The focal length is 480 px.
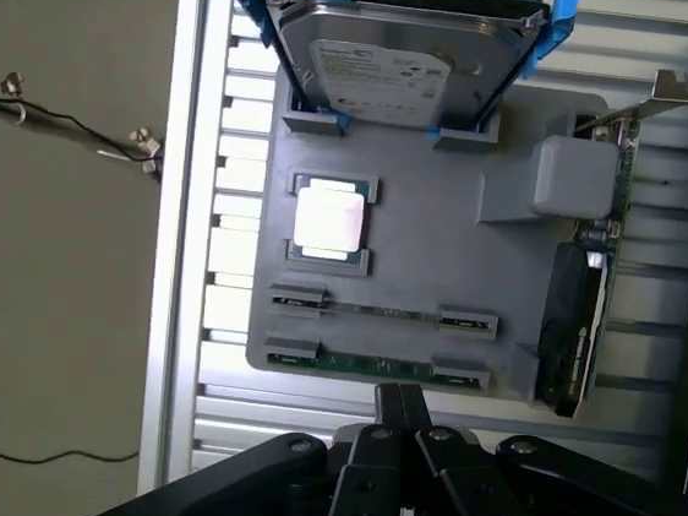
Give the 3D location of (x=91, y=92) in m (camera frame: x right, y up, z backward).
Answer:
(-0.609, 0.399, -1.177)

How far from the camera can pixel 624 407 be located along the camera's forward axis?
1.077ft

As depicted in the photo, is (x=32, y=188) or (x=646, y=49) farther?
(x=32, y=188)

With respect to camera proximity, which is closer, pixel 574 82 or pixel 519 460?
pixel 519 460

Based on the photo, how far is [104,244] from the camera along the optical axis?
3.806 feet

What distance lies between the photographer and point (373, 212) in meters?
0.319

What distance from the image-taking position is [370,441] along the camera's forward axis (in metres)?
0.105

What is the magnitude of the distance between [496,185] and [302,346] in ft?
0.512

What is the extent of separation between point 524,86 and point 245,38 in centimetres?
19.0

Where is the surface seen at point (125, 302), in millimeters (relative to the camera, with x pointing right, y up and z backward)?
(-521, -106, -1162)

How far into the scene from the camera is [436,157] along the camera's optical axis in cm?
31.4

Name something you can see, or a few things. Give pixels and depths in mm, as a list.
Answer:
- ram [361, 365]: 311 mm
- grey holder [446, 251]: 317 mm

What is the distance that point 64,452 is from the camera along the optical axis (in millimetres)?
1207

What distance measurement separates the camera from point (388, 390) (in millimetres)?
148

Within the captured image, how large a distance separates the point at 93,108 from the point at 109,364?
620 mm

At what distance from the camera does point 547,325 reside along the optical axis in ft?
0.932

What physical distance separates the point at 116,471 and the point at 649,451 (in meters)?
1.227

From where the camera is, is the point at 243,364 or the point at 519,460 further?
the point at 243,364
